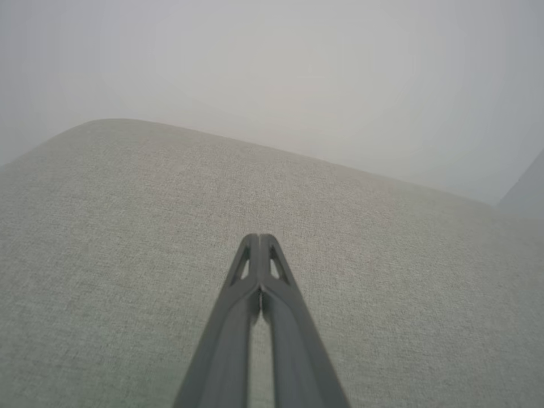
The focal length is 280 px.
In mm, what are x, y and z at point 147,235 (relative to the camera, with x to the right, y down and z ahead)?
(-111, 28, 243)

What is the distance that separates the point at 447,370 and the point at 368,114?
56.9cm

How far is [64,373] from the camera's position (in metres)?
0.150

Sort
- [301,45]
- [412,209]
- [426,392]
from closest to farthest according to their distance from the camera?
[426,392] < [412,209] < [301,45]

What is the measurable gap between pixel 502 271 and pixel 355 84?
0.466m

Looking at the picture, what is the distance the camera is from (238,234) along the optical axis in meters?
0.267

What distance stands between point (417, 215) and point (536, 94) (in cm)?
53.3

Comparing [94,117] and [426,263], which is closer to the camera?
[426,263]

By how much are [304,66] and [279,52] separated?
59 mm

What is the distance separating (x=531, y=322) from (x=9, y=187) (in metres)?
0.542

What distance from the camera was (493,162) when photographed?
0.708 meters

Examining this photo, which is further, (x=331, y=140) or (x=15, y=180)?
(x=331, y=140)

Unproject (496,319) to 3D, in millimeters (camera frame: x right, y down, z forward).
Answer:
(213, 109, 255)

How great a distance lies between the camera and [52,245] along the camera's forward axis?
21.5 centimetres

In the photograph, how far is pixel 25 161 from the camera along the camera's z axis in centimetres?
31.7

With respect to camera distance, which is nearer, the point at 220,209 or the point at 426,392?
the point at 426,392

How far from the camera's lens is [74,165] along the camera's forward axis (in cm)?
31.8

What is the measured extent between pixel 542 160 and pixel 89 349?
99.3cm

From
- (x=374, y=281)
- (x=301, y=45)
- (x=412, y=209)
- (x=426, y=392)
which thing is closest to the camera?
(x=426, y=392)

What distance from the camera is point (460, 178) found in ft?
2.414

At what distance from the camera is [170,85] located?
0.633m

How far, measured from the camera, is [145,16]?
56.4 centimetres

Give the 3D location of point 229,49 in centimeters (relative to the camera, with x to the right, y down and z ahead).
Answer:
(-9.0, -32.7, 59.3)
